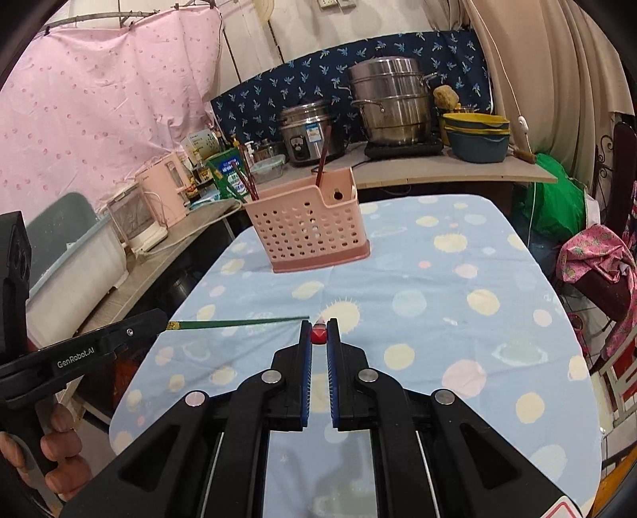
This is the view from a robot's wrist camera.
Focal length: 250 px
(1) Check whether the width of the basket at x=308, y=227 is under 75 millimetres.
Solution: no
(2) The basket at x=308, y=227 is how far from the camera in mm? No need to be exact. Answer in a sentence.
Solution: The camera's distance to the basket at x=308, y=227 comes out to 395 millimetres.
